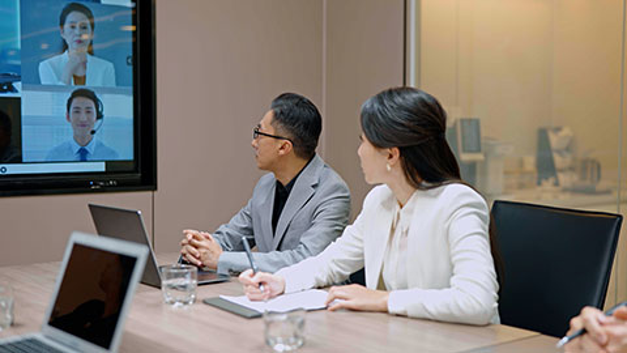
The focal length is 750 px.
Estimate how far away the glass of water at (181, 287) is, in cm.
210.2
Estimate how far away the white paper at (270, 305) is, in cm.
211.7
